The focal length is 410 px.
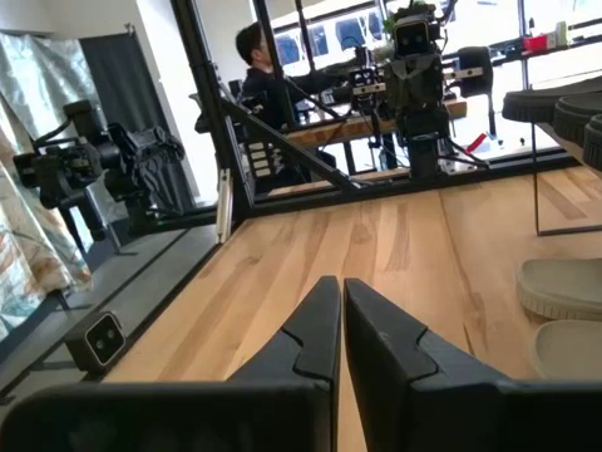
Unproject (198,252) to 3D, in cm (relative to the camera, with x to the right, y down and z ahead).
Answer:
(-17.2, 4.5, 69.5)

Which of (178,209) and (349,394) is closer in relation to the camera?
(349,394)

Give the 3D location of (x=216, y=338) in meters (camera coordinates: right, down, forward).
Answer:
(-0.088, 0.117, 0.428)

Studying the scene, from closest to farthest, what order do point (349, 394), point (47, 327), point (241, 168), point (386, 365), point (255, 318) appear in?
point (386, 365), point (349, 394), point (255, 318), point (241, 168), point (47, 327)

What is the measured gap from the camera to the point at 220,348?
0.410 metres

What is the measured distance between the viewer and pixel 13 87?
219.9cm

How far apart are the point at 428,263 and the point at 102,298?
2206mm

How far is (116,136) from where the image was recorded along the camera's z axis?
0.783 meters

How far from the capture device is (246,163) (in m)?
0.786

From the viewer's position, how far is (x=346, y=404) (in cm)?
30.5

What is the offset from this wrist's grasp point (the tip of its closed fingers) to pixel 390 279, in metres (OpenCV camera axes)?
(0.087, 0.042, 0.349)

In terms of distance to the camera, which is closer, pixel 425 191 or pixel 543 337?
pixel 543 337

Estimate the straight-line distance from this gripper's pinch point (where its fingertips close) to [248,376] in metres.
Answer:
0.055

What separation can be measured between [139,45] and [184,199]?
2.237 meters

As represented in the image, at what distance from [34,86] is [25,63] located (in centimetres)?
12.7

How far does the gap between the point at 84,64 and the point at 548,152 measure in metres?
2.779

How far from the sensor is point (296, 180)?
2.843 feet

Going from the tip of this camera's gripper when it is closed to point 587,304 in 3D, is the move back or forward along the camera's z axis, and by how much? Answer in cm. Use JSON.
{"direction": "forward", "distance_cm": 20.6}

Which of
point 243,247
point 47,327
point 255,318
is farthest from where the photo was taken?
point 47,327

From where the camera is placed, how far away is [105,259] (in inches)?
108.61

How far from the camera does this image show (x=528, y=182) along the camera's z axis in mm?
627

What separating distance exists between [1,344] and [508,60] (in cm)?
410.5

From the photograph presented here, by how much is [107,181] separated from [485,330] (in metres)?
0.734

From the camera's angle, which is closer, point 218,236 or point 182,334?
point 182,334

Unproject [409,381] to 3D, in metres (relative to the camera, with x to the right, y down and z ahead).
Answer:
(0.017, 0.024, 0.062)

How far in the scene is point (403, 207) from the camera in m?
0.657

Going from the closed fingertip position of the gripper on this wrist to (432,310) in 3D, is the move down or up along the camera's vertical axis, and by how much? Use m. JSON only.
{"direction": "down", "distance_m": 0.063}
